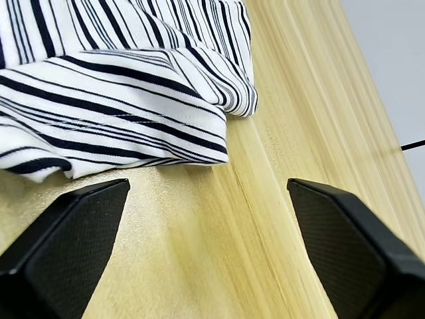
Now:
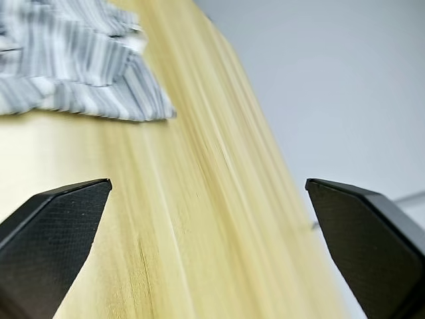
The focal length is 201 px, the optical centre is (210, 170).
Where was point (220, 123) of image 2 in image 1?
[301, 14]
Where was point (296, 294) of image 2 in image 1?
[391, 224]
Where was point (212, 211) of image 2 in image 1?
[304, 131]
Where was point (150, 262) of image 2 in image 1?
[248, 186]
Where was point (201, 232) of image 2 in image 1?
[295, 155]
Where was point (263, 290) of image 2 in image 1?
hidden
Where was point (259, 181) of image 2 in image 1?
[350, 95]
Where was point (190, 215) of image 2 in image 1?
[282, 134]
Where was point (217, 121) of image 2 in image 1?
[297, 12]
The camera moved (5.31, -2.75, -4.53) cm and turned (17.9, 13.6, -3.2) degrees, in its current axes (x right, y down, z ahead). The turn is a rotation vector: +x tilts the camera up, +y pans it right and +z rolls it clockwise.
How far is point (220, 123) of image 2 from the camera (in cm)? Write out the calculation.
In image 1: (301, 14)
Lens distortion: small
With the camera's turn undone = (301, 14) rotated by (-17.9, -13.6, 3.2) degrees = (244, 107)
Parallax in x = 244 - 220 = 24 px
Pixels from centre = 244 - 210 = 34 px
Depth = (focal length * move right - pixels from centre * move ahead) / parallax = (201 * 5.31 - 34 * (-4.53)) / 24 = (1067.31 - (-154.02)) / 24 = 1221.33 / 24 = 50.9 cm
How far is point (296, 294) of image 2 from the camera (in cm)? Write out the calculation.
In image 1: (391, 224)
Lens distortion: small
With the camera's turn undone = (391, 224) rotated by (-17.9, -13.6, 3.2) degrees = (332, 293)
Parallax in x = 332 - 296 = 36 px
Pixels from centre = 332 - 210 = 122 px
Depth = (focal length * move right - pixels from centre * move ahead) / parallax = (201 * 5.31 - 122 * (-4.53)) / 36 = (1067.31 - (-552.66)) / 36 = 1619.97 / 36 = 45.0 cm
